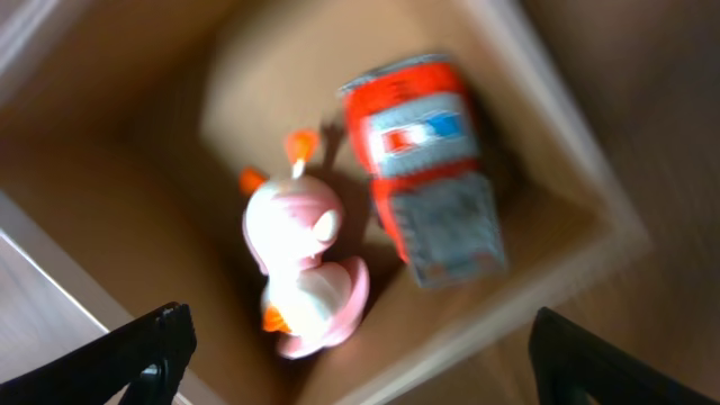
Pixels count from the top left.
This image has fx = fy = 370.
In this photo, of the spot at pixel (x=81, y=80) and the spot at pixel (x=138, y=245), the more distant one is the spot at pixel (x=138, y=245).
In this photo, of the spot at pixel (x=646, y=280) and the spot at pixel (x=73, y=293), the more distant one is the spot at pixel (x=646, y=280).
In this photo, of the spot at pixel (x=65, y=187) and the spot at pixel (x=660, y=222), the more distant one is the spot at pixel (x=660, y=222).
